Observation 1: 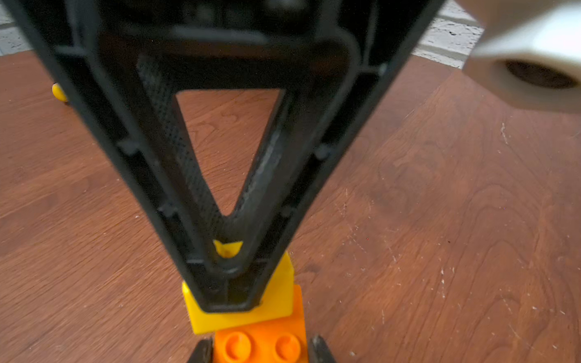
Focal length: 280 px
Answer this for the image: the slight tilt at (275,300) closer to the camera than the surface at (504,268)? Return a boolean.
True
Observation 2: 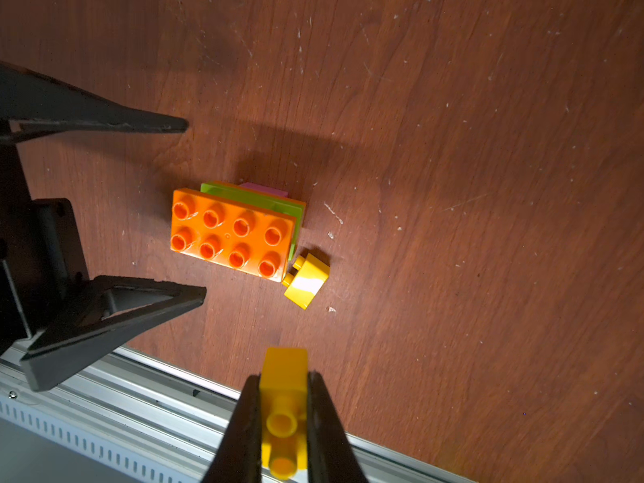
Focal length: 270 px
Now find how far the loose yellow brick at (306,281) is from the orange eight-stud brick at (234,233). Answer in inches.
2.7
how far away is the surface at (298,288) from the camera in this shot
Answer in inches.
7.6
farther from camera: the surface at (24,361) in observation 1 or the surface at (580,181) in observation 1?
surface at (580,181) in observation 1
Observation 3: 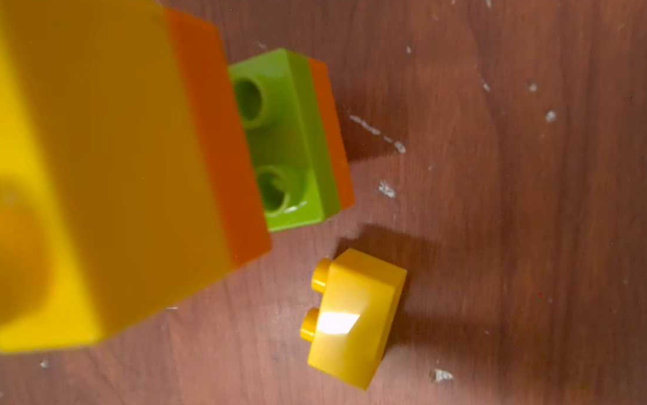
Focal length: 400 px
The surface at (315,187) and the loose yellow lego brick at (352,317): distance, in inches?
1.5
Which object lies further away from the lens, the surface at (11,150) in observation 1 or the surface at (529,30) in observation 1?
surface at (11,150) in observation 1
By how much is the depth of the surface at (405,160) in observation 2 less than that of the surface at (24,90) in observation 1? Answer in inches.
5.1
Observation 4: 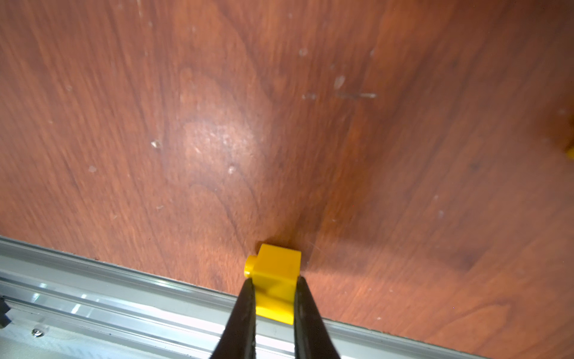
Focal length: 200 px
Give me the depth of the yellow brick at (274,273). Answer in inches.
3.4
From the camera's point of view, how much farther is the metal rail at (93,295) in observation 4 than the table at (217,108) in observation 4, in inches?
2.9
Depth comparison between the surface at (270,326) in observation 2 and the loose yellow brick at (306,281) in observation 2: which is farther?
surface at (270,326) in observation 2
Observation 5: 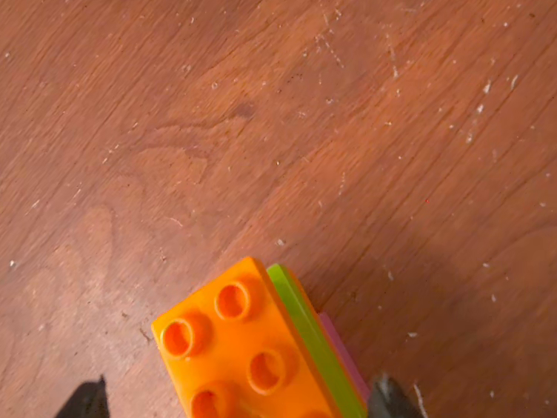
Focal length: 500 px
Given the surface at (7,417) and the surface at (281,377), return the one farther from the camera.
surface at (7,417)
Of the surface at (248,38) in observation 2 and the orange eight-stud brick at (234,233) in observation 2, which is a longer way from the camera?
surface at (248,38) in observation 2
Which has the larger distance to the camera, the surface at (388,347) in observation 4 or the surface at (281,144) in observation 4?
surface at (388,347) in observation 4
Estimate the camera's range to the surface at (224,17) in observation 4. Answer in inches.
2.3
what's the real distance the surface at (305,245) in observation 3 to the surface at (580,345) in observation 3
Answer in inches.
3.2
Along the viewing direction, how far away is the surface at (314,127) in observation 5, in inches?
7.6
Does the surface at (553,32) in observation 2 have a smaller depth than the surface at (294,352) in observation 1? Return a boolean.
False
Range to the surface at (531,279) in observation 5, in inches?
6.7
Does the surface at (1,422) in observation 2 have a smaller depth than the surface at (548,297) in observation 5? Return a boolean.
False
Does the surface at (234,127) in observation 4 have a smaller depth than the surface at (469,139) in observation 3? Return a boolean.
True
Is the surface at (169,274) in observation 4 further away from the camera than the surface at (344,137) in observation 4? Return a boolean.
True
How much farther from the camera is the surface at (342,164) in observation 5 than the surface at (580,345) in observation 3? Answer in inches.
3.8
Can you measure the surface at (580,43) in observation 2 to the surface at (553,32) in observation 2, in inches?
0.6
